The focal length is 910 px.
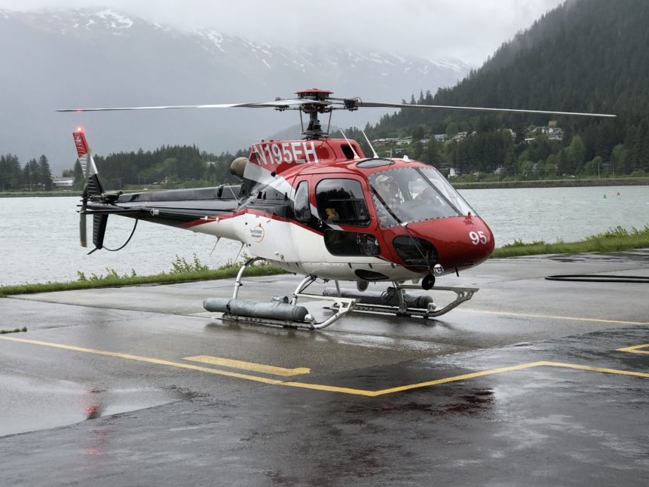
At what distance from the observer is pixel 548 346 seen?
11440 millimetres

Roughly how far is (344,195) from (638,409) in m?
6.22

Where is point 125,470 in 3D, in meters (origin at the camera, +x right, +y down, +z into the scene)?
(-1.44, 1.64, 6.56)

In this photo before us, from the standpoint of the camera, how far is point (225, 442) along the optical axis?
23.8ft

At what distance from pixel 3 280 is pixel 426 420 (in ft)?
107

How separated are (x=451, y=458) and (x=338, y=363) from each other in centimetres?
412

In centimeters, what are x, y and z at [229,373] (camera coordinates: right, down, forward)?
(-108, 147, 1027)

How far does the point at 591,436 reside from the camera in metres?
7.18

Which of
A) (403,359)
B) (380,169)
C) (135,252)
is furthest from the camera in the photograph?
(135,252)

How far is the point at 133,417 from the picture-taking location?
8237 millimetres

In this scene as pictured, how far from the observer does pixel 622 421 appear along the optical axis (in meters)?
7.66

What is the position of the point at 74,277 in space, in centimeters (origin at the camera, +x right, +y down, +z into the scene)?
(-1027, 138, 3722)

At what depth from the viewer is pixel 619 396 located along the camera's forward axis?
8.56 metres

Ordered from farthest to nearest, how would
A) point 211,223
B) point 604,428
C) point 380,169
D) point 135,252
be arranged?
1. point 135,252
2. point 211,223
3. point 380,169
4. point 604,428

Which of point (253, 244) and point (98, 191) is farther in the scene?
point (98, 191)

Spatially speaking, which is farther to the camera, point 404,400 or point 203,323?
point 203,323

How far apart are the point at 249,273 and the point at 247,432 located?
48.2ft

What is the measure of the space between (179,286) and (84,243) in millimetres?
2602

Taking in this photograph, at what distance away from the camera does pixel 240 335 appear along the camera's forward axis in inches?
516

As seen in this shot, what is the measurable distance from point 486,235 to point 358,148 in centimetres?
276

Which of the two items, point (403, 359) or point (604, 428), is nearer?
point (604, 428)

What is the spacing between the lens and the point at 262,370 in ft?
34.2

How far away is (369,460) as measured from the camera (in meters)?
6.69
